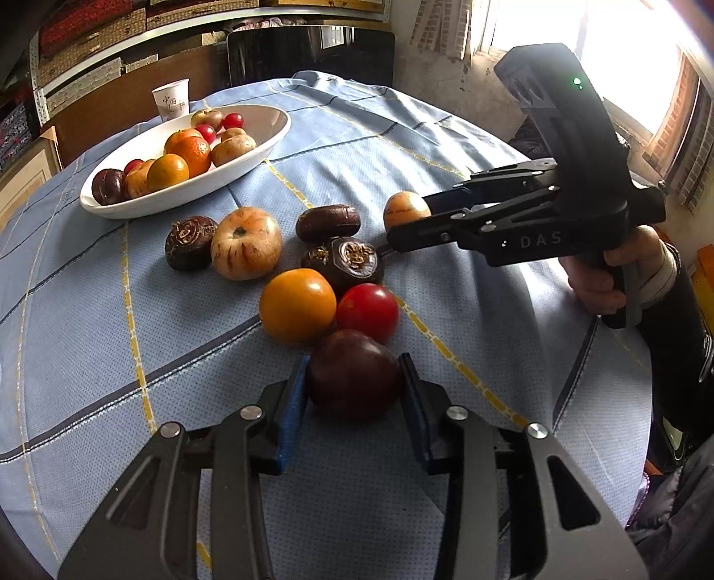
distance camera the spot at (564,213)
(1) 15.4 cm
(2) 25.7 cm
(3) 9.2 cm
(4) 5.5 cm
3
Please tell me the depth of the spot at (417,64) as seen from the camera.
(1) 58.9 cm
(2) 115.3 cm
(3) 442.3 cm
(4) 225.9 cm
2
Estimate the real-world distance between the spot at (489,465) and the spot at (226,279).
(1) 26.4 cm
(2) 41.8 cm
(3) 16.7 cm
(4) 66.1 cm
3
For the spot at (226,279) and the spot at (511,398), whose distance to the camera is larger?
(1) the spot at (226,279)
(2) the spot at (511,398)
1
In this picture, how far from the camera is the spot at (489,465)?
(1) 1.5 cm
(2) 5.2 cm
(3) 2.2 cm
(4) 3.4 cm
2
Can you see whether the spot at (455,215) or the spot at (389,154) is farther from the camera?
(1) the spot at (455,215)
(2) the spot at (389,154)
2
